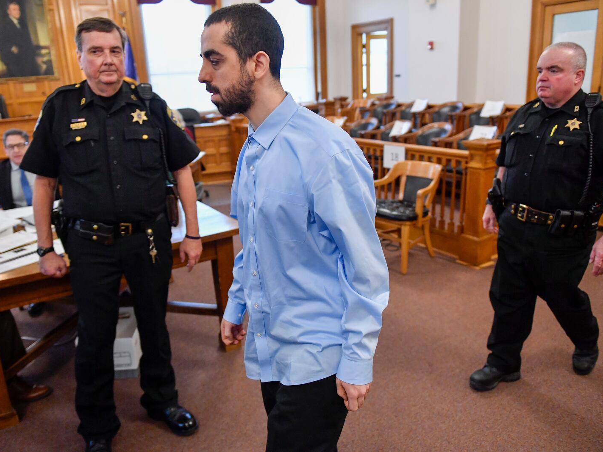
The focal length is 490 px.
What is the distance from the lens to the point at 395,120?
8.66 meters

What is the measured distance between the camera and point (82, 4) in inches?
348

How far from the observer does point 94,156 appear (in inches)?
69.9

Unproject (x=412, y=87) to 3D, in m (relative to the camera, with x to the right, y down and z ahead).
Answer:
(2.18, -2.71, 9.74)

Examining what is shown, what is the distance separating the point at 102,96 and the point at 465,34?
26.8 feet

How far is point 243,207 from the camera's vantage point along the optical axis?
116 centimetres

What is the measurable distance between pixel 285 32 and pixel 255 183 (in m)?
11.2

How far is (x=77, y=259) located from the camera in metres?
1.84

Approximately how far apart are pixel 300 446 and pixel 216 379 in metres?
1.55

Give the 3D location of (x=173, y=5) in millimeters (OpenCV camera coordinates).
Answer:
(-2630, -4512, 10105)

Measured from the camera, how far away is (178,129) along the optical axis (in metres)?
1.98

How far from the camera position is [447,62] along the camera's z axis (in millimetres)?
8825

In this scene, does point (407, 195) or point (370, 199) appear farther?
point (407, 195)

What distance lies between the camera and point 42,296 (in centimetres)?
218

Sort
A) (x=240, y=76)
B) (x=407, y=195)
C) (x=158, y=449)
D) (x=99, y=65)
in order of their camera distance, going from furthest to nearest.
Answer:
1. (x=407, y=195)
2. (x=158, y=449)
3. (x=99, y=65)
4. (x=240, y=76)

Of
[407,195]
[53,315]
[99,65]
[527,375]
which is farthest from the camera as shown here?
[407,195]

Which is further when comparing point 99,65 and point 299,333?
point 99,65

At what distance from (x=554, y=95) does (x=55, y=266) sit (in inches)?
82.6

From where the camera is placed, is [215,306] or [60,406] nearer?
[60,406]

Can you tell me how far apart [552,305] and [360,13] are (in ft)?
34.5

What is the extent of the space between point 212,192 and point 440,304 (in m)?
4.45

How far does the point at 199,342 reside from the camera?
294cm

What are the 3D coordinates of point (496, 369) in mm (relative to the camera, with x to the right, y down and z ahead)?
(921, 678, 2344)
